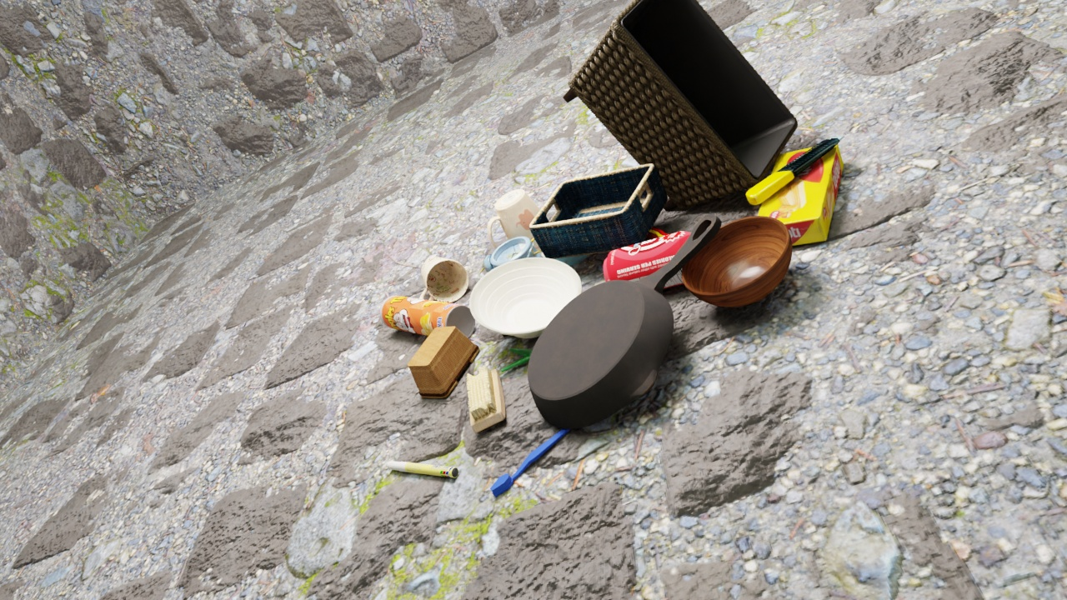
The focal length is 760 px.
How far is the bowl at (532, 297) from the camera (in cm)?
119.4
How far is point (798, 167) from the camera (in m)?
1.104
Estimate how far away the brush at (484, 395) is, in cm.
110.2
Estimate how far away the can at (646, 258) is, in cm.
112.1
